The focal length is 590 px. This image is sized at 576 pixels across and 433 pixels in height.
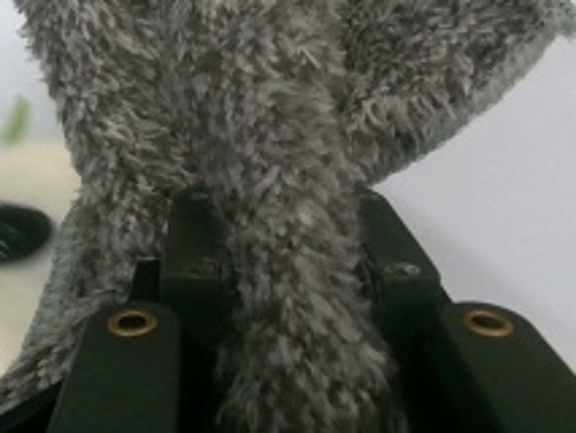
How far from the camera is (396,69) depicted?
105 mm

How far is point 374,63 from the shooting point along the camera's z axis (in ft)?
0.352

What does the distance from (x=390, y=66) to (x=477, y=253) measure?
0.136 metres

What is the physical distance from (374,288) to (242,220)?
0.019 m

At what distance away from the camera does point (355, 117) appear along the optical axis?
3.99 inches

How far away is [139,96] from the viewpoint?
0.091m

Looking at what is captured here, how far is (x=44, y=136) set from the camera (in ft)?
0.835

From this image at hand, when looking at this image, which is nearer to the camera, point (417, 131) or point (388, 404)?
point (388, 404)

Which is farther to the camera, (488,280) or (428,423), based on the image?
(488,280)

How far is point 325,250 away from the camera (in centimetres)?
7.6

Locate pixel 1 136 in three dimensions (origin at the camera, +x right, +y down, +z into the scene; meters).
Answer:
(-0.133, -0.037, 0.258)

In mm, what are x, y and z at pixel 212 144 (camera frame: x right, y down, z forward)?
(-11, -11, 87)

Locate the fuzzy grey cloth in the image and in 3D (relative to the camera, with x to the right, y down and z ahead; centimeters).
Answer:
(250, 74), at (-0.6, -2.1, 8.5)

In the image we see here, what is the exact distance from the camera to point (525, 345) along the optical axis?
0.069 m

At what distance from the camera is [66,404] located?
55 millimetres

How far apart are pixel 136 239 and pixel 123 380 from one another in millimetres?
36

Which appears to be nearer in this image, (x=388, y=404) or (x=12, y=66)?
(x=388, y=404)

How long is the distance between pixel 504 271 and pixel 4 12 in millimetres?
251
